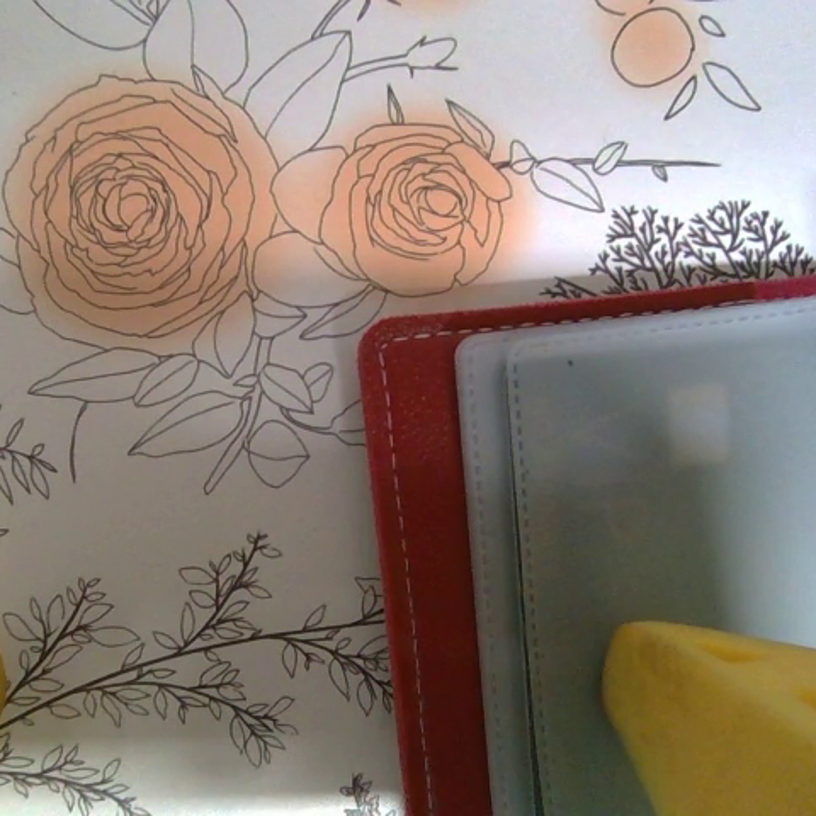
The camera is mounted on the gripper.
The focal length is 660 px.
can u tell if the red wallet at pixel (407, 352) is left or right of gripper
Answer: To bring the tool in line with the red wallet at pixel (407, 352), nudge it right.
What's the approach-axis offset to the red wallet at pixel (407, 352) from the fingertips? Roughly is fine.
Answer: Looking down the gripper's axis, the fingertips are behind the red wallet at pixel (407, 352) by 2 centimeters.
